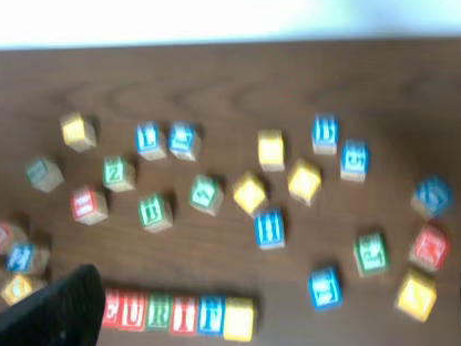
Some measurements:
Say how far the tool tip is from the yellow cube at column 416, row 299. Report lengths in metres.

0.324

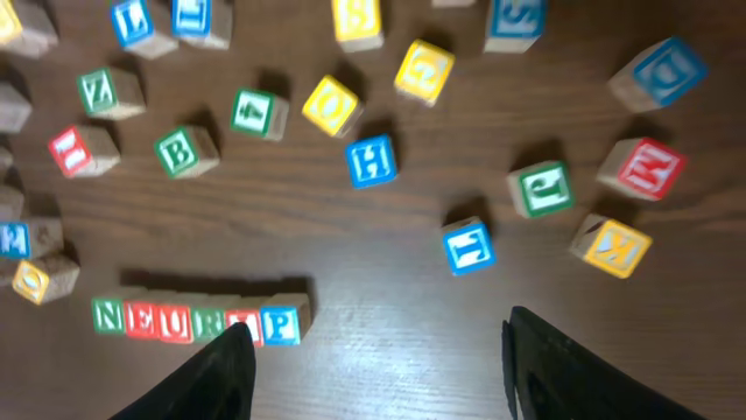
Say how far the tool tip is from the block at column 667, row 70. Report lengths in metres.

0.252

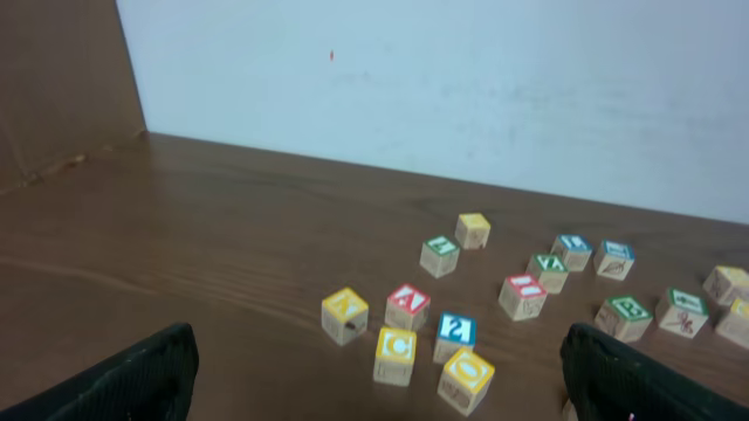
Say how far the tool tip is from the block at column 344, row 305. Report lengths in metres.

0.238

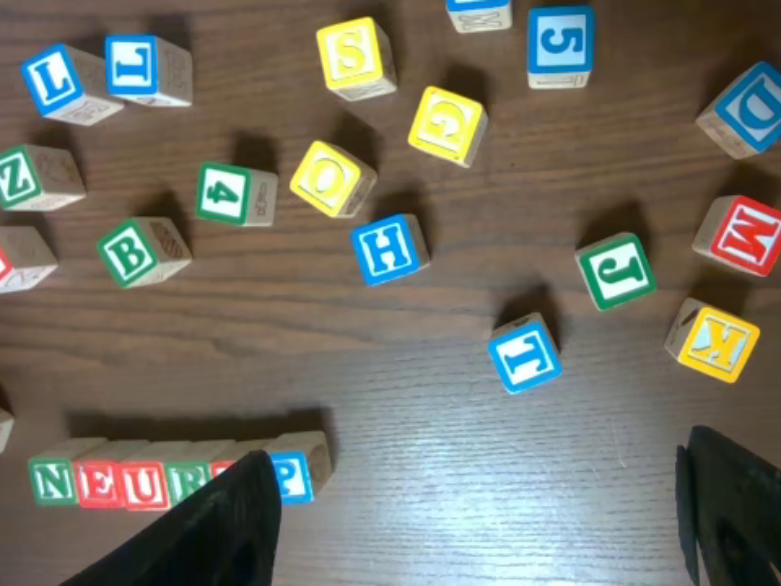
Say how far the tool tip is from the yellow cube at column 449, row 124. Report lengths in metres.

0.202

